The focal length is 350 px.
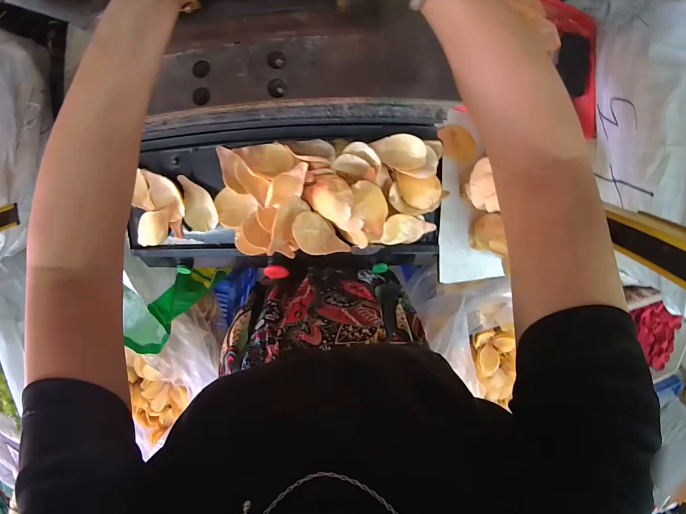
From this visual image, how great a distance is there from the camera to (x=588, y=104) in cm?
42.7

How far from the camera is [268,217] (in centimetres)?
47.8

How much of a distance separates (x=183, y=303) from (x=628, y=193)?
88.6cm

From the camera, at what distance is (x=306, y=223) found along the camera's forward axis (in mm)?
476

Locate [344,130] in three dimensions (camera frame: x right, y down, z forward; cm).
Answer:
(0.3, -16.7, 44.2)

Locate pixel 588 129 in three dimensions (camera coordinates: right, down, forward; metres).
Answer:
(0.402, -0.201, 0.439)

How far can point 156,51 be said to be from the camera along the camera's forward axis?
18.0cm

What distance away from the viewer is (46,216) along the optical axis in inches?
6.22

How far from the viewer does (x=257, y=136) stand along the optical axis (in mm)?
442

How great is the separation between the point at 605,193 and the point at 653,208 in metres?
0.110

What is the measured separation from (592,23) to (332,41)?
0.468 m

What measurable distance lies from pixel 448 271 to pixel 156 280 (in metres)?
0.552

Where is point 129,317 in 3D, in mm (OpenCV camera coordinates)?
(-452, 133, 641)

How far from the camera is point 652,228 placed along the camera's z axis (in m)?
0.184

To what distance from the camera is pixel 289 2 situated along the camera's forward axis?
230mm

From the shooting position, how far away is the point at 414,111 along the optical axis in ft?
1.275
